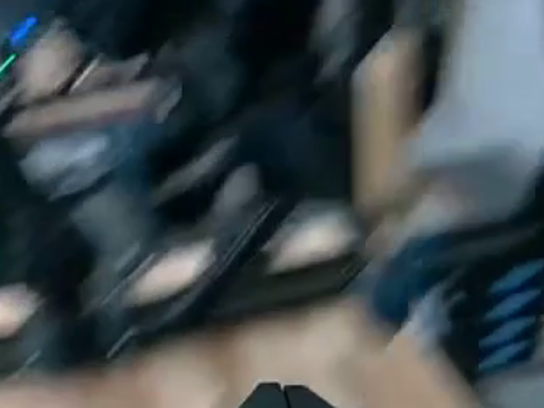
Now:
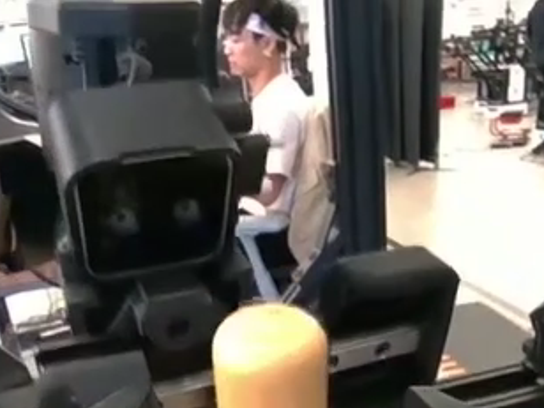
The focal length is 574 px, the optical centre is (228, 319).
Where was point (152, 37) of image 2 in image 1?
out of view
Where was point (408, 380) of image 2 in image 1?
moved
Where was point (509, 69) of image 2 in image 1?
out of view
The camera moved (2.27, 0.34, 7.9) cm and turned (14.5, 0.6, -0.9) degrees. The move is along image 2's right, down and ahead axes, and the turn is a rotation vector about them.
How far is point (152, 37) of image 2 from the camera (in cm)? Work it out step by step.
Same point in image 1: out of view, so can't triangulate
Depth by eye ≈ 19.4 cm
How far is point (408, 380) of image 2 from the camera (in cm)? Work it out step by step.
Same point in image 1: it moved, so can't triangulate
Depth by eye ≈ 20.2 cm
